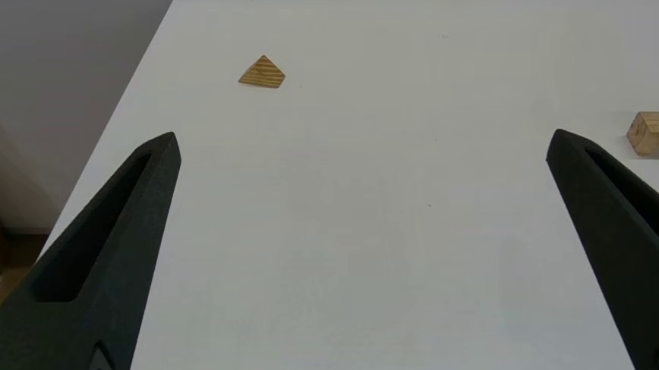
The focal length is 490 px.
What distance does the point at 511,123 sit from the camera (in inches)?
19.05

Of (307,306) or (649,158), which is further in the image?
(649,158)

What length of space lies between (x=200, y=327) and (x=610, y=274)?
0.301 meters

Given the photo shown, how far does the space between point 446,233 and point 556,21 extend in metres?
0.391

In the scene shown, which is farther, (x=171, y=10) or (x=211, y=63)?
(x=171, y=10)

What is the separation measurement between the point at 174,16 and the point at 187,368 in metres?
0.497

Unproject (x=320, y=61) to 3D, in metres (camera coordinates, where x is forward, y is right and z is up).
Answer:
(0.569, -0.011, 0.145)

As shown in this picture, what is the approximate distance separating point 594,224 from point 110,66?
0.872 metres

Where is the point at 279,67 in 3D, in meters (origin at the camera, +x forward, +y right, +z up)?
(0.564, -0.058, 0.137)

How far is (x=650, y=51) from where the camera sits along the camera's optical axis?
0.565 metres

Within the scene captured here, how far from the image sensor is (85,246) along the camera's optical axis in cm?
8.6

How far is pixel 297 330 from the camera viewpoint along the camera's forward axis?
342mm

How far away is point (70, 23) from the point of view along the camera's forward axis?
2.539 ft

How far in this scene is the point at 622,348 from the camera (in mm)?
325

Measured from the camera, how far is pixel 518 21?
0.621 metres

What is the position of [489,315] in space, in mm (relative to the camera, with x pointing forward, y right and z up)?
(346, 112, -92)

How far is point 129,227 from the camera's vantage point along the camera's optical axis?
0.088m

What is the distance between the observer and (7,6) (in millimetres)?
755

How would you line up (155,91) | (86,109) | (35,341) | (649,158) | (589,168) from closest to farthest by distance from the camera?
1. (35,341)
2. (589,168)
3. (649,158)
4. (155,91)
5. (86,109)

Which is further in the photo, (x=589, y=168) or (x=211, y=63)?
(x=211, y=63)

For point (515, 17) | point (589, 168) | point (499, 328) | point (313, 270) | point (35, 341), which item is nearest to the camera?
point (35, 341)

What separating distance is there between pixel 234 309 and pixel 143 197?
0.905 feet

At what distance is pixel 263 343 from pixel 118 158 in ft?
0.792
